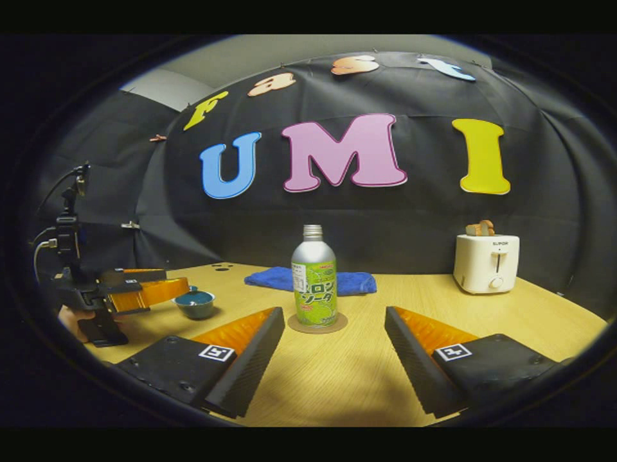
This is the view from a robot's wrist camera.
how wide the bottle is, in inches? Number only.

2.5

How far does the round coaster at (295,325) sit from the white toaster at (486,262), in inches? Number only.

16.3

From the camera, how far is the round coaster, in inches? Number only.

12.4

